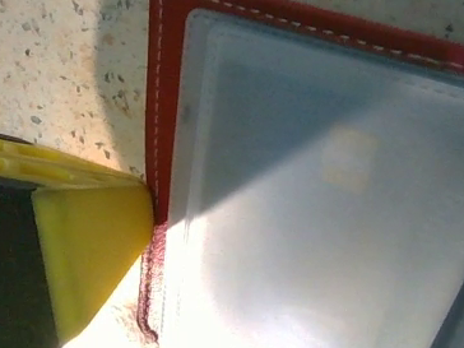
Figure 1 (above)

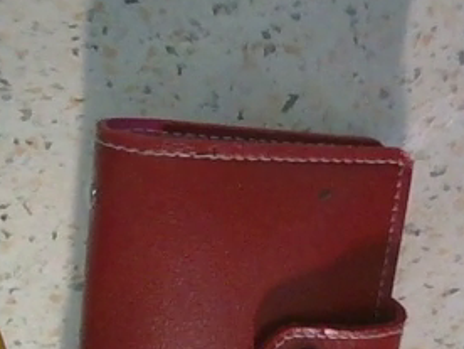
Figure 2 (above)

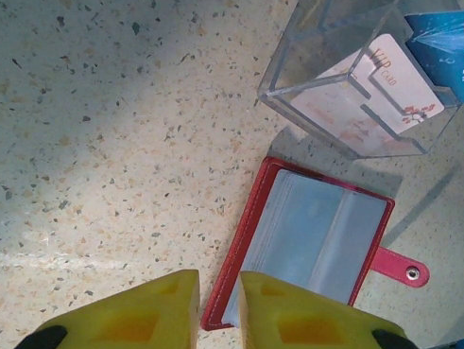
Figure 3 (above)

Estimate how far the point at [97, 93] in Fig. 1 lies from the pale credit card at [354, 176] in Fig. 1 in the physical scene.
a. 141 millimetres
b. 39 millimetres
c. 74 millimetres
c. 74 millimetres
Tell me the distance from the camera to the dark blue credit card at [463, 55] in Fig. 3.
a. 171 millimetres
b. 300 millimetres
a. 171 millimetres
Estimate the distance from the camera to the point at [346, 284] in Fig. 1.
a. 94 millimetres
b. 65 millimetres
a. 94 millimetres
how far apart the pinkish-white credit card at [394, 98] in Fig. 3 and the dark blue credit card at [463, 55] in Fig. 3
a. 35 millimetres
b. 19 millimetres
a. 35 millimetres
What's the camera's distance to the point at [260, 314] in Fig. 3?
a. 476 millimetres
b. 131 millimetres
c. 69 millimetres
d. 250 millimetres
c. 69 millimetres
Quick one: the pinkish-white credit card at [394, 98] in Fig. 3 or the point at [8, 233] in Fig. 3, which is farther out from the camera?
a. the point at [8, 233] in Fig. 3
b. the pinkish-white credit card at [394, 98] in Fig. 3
b. the pinkish-white credit card at [394, 98] in Fig. 3
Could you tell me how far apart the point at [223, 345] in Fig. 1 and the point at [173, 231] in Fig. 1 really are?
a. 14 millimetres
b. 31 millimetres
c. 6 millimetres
b. 31 millimetres
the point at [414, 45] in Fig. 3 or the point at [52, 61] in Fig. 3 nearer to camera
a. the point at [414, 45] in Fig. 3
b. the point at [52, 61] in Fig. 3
b. the point at [52, 61] in Fig. 3
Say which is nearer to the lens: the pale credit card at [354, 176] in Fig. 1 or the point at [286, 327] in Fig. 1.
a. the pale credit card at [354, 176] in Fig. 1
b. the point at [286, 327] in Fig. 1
a. the pale credit card at [354, 176] in Fig. 1
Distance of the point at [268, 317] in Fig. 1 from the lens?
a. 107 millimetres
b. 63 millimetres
a. 107 millimetres
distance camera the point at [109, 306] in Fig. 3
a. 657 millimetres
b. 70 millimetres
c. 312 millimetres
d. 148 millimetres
b. 70 millimetres
